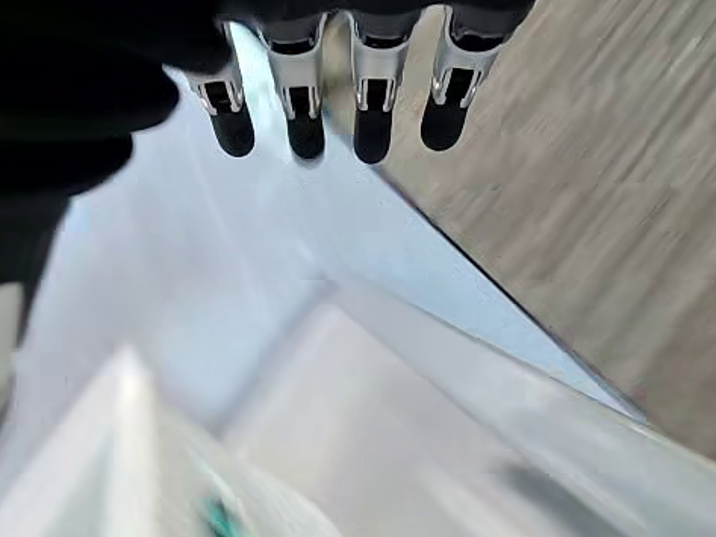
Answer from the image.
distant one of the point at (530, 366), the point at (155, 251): The point at (155, 251).
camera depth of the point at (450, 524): 26 centimetres.
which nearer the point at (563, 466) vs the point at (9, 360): The point at (9, 360).
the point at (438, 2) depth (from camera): 7 centimetres.
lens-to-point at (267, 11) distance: 7 centimetres.
